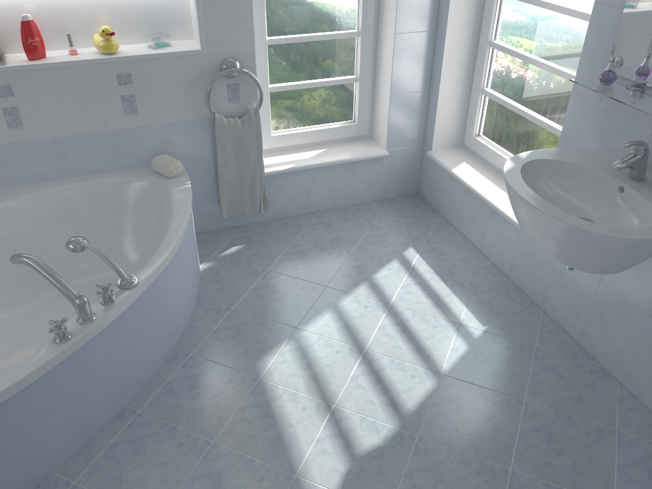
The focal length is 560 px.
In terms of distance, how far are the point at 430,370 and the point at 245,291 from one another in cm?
97

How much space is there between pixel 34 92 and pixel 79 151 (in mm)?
328

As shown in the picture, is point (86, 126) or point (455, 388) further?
point (86, 126)

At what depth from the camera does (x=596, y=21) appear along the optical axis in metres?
2.07

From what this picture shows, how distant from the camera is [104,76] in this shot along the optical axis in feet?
8.50

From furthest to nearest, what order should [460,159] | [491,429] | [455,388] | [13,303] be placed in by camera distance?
[460,159]
[13,303]
[455,388]
[491,429]

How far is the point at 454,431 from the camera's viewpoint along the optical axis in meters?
2.09

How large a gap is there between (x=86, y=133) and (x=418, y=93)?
1.79 meters

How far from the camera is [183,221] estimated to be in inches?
96.4

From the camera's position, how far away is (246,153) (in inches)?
117

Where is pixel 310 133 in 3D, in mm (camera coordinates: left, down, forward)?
(92, -656, 3333)

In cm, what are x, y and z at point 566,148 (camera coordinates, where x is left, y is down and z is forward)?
(-99, -40, 233)

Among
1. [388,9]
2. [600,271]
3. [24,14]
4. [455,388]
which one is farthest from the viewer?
[388,9]

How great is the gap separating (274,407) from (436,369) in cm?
69

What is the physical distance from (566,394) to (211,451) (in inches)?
54.8

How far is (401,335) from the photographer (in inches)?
98.9

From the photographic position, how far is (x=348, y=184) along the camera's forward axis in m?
3.39

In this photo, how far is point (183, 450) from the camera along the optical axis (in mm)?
2010

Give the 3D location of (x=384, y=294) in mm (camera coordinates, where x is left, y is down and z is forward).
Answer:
(-287, 244, 2755)

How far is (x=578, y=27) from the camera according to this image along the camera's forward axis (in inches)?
95.1

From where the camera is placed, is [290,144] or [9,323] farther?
[290,144]

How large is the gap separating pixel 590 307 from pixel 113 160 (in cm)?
232

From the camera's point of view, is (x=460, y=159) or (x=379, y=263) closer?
(x=379, y=263)
